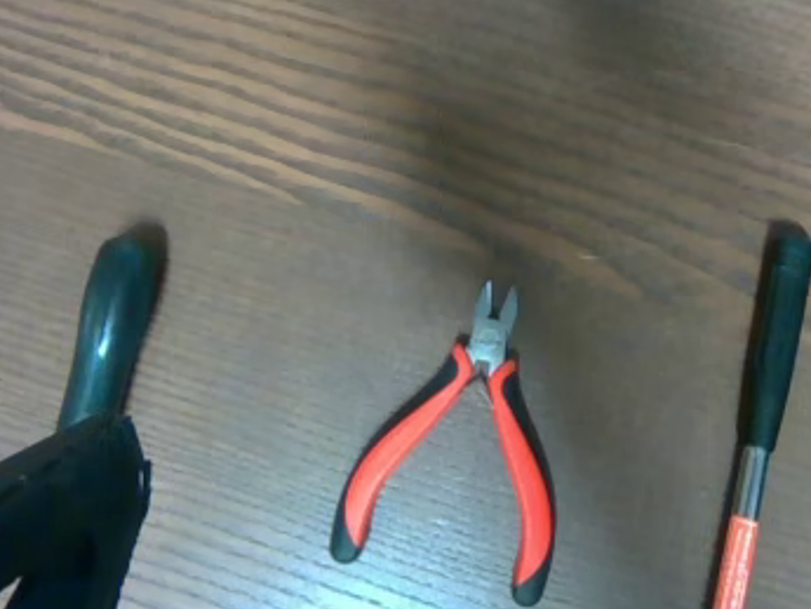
Input: Coming at the curved black-and-red handle @ [410, 424] from the side opposite the black handle @ [128, 266]: is that the right or left in the camera image?
Output: right
Input: Camera's-eye view: which sideways move, left or right, would carry the gripper clear of the black handle @ [128, 266]?
Output: right
